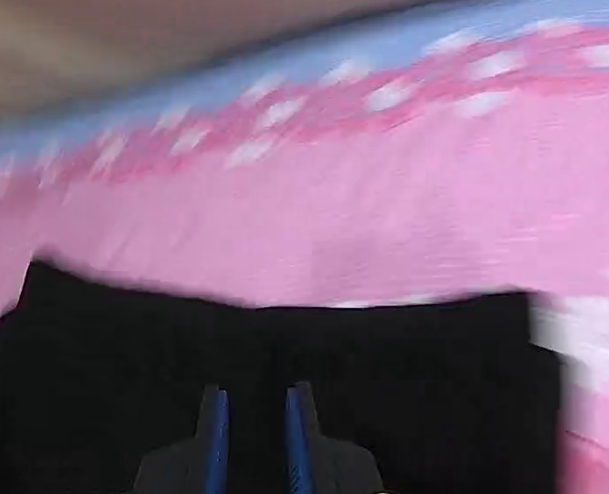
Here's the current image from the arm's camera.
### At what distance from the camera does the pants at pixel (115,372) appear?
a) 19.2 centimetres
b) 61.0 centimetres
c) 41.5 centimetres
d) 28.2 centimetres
d)

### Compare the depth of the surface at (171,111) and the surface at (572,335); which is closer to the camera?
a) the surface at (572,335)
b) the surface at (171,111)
a)

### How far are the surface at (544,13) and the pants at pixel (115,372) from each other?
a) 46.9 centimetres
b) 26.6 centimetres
a)

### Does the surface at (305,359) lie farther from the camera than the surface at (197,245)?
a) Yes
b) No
b)

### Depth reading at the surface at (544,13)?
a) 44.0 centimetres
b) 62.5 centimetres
a)

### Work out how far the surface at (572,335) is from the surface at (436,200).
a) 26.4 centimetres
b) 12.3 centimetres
b)

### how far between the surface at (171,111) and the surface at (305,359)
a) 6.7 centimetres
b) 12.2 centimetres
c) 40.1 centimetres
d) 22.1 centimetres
c)

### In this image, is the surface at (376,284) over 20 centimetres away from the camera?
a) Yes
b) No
a)

